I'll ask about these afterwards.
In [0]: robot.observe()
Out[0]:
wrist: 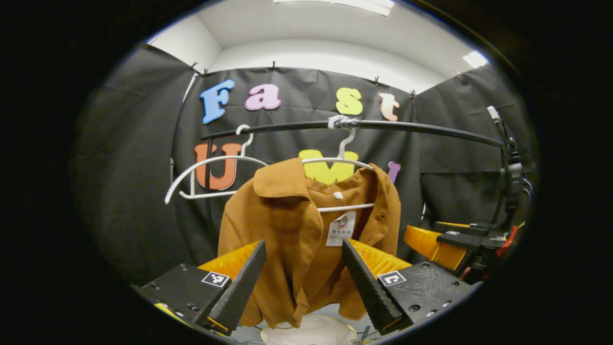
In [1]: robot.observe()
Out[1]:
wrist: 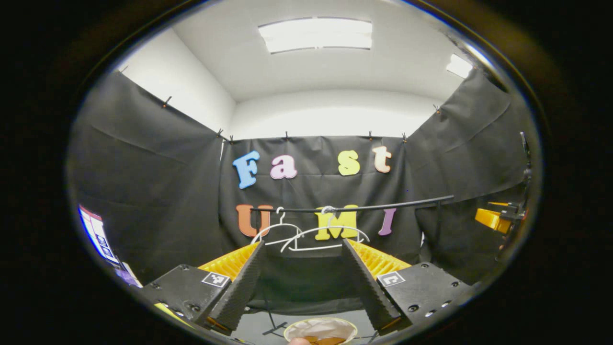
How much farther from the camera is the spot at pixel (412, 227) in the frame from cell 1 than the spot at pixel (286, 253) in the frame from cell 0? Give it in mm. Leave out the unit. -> 698
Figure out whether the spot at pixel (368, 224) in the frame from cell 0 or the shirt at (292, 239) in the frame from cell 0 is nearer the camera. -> shirt at (292, 239) in the frame from cell 0
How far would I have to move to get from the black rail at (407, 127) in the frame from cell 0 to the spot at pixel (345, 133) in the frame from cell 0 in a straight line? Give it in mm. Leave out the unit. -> 610
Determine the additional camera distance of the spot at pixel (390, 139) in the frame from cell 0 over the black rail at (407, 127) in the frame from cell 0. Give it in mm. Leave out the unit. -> 604
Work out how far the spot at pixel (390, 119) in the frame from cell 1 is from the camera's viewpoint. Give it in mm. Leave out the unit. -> 1590
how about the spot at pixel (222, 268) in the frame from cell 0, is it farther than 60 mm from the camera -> Yes
